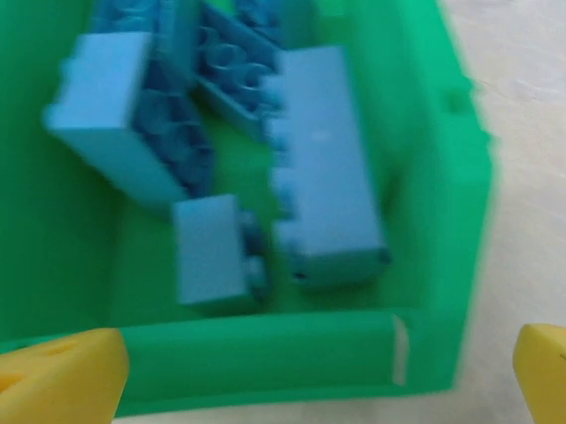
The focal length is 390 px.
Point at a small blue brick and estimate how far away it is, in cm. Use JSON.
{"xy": [122, 113], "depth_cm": 9.4}
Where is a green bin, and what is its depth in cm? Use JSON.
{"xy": [86, 260], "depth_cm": 13.4}
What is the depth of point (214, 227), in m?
0.115
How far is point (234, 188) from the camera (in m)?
0.158
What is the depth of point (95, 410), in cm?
8.1
